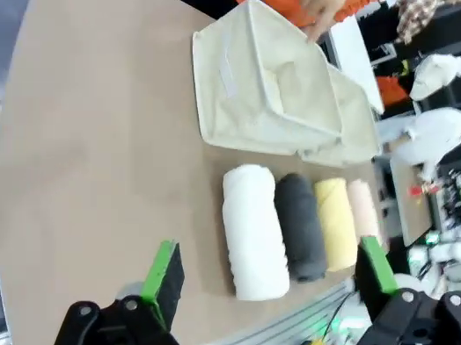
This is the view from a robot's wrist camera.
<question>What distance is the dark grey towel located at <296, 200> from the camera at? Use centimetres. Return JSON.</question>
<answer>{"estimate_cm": 57.8}</answer>
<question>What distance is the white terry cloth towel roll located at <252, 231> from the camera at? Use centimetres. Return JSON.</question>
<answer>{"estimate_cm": 45.1}</answer>
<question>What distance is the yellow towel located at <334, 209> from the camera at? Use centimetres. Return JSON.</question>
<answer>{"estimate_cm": 70.8}</answer>
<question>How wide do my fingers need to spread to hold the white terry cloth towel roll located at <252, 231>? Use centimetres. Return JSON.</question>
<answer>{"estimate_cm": 8.3}</answer>
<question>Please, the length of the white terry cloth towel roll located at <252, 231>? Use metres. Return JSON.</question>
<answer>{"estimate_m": 0.203}</answer>
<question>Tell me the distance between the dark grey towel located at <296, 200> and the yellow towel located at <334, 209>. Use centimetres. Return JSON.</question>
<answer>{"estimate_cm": 17.0}</answer>
